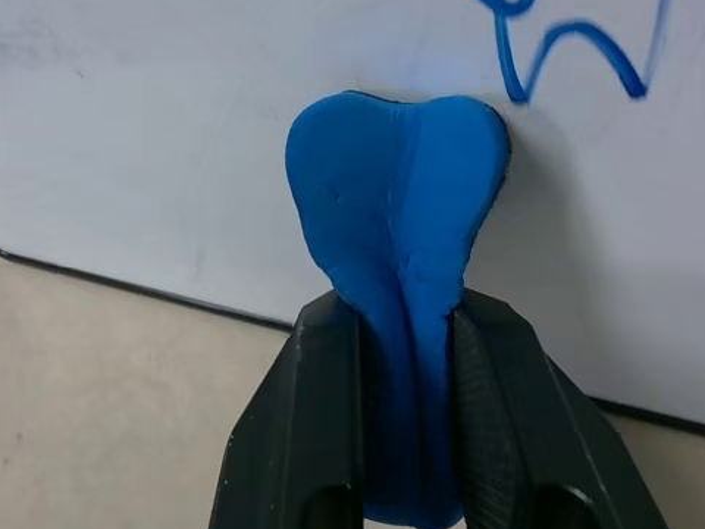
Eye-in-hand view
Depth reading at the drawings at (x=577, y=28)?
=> Estimated at 8.1 centimetres.
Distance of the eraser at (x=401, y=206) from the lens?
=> It's roughly 9.0 centimetres from the lens.
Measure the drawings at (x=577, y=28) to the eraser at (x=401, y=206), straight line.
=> That's roughly 3.5 centimetres.
